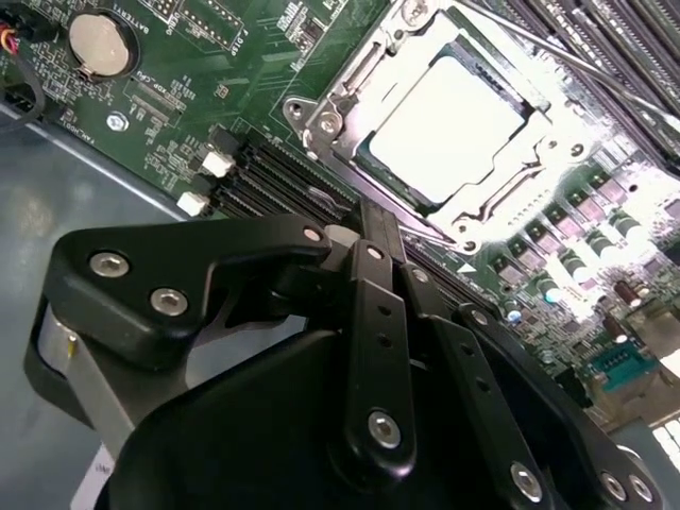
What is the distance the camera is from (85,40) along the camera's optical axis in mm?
144

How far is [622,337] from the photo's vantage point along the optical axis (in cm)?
19.9

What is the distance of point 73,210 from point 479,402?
16.9cm

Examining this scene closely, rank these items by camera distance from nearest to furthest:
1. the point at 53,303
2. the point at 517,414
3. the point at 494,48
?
1. the point at 53,303
2. the point at 517,414
3. the point at 494,48

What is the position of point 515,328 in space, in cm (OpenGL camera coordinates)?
(9.0, -3.9, -21.3)

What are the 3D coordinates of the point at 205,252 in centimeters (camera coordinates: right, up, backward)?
(-2.8, 0.0, -9.0)

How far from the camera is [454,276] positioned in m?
0.197

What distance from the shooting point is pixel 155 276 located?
0.077 metres

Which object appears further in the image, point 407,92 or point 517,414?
point 407,92

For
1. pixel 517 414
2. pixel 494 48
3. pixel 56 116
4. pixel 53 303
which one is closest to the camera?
pixel 53 303

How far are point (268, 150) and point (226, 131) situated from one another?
0.77 inches

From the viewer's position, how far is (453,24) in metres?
0.138

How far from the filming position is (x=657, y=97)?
15.1cm

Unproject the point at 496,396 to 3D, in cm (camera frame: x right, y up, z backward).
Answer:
(3.2, -2.9, -8.4)

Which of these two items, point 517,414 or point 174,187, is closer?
point 517,414

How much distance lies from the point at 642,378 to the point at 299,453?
217mm

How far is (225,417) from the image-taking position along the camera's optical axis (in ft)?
0.209

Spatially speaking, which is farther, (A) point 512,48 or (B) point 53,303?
(A) point 512,48

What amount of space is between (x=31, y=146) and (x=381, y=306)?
0.148m

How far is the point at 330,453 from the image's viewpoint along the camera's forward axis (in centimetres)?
6.5

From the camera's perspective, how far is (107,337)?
7.1 cm

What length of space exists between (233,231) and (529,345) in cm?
18.1

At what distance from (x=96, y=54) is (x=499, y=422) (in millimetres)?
168
